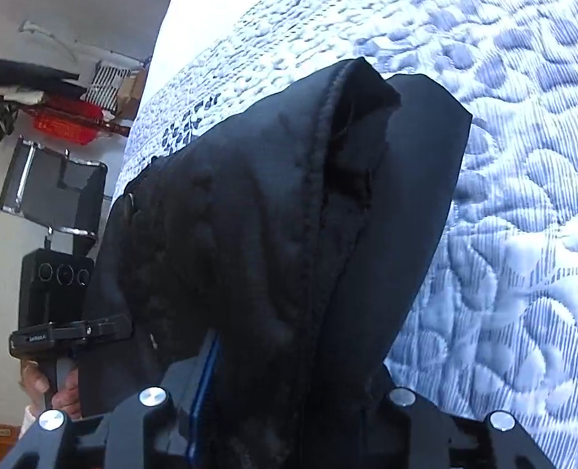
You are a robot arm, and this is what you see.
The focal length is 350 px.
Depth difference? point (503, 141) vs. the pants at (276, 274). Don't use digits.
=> four centimetres
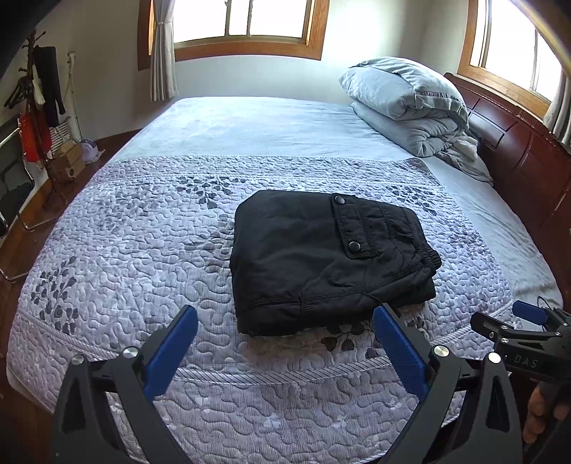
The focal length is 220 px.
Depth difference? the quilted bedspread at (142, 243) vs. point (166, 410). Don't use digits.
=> eighteen centimetres
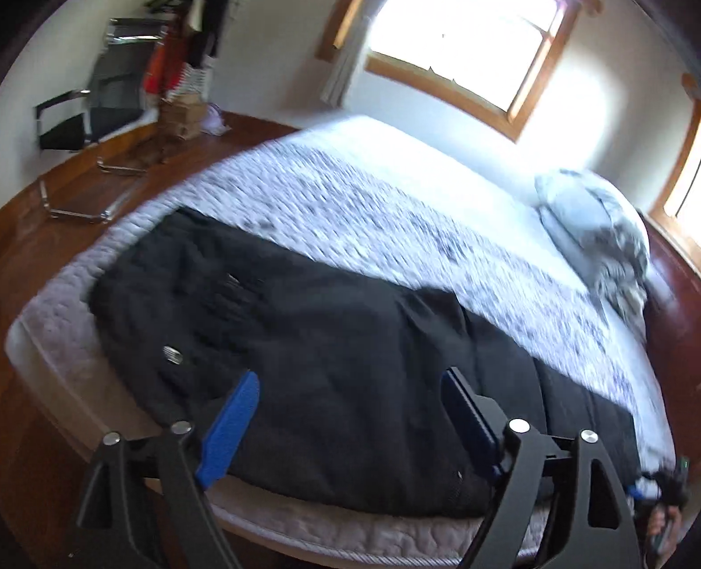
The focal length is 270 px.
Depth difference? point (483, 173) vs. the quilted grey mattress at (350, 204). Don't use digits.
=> one hundred thirty-six centimetres
